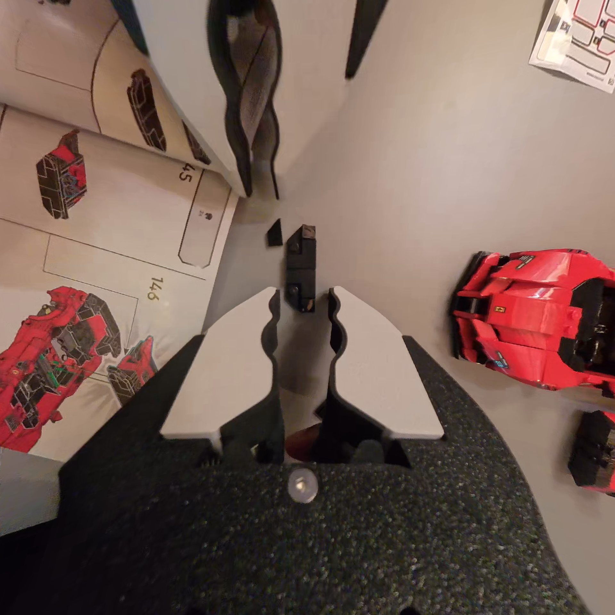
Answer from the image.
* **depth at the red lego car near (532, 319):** 0.13 m.
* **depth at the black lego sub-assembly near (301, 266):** 0.14 m.
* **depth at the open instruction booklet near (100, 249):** 0.14 m.
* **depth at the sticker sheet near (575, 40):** 0.14 m.
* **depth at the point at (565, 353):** 0.13 m.
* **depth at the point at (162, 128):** 0.12 m.
